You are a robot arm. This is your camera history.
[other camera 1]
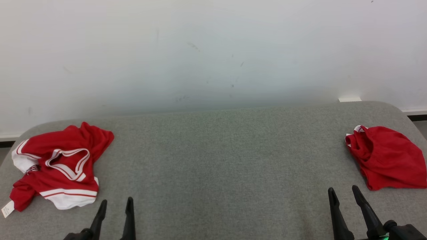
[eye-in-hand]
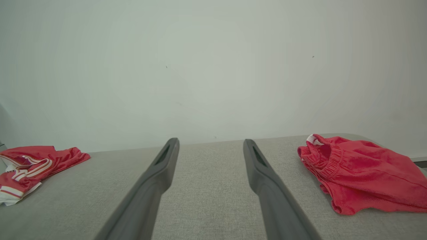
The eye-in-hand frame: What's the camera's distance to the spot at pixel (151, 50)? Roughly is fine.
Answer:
about 66 centimeters
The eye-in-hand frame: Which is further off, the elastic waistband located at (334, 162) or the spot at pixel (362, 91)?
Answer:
the spot at pixel (362, 91)
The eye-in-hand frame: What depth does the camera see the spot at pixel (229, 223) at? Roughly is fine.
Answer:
about 23 centimeters
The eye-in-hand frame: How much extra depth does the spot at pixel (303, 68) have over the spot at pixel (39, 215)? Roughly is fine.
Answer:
about 31 centimeters
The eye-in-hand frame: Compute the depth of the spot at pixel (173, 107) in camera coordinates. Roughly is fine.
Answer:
about 74 centimeters
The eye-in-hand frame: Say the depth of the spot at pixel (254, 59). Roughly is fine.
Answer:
about 62 centimeters
